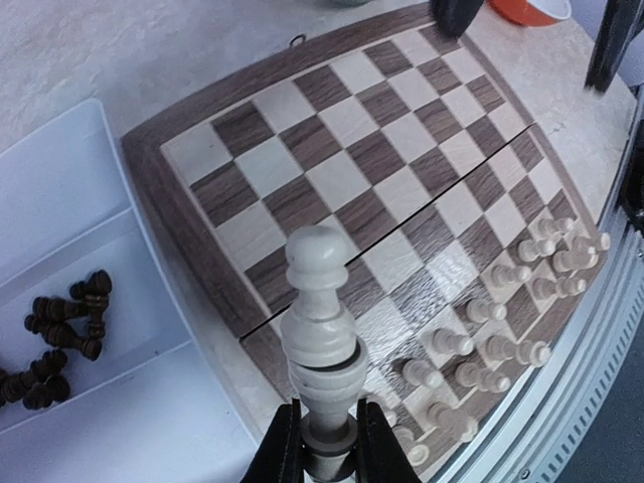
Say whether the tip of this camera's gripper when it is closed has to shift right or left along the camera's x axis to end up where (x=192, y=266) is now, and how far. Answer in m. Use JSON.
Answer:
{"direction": "left", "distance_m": 0.073}

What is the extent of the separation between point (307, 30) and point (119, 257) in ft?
0.736

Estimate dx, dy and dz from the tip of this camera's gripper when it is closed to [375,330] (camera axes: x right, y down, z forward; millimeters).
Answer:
(29, 1, 108)

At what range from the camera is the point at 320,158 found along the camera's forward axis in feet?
0.697

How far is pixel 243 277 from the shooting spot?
0.192m

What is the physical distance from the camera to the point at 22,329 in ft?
0.579

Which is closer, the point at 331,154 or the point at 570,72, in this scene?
the point at 331,154

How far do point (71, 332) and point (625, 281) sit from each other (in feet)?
1.635

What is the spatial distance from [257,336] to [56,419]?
16.0 centimetres

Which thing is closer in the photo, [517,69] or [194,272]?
[194,272]

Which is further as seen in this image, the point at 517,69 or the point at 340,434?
the point at 517,69

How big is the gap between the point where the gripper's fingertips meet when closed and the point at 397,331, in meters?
0.118

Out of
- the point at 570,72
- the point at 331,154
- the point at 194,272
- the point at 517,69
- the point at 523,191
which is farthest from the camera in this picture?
the point at 570,72

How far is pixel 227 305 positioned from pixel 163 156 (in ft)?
0.315

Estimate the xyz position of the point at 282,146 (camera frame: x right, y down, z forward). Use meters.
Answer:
(-0.025, -0.058, 0.209)

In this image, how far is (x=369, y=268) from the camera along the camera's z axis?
207 mm

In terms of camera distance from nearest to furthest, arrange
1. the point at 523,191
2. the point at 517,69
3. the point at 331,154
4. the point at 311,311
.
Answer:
the point at 311,311, the point at 331,154, the point at 523,191, the point at 517,69

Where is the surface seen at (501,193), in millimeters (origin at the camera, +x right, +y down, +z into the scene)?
(130, -35, 236)

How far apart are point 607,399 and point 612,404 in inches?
0.54

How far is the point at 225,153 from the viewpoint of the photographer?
0.201m

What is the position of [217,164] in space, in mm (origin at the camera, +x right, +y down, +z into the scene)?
(-62, -45, 199)

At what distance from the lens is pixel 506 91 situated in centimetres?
25.8

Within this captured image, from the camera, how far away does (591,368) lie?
0.260 m

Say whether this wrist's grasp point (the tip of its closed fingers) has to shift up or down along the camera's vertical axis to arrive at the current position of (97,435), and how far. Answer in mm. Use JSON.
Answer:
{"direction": "down", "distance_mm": 77}

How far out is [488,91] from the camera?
0.830ft

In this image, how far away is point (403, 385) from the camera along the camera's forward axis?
0.656ft

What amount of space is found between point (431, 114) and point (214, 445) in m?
0.267
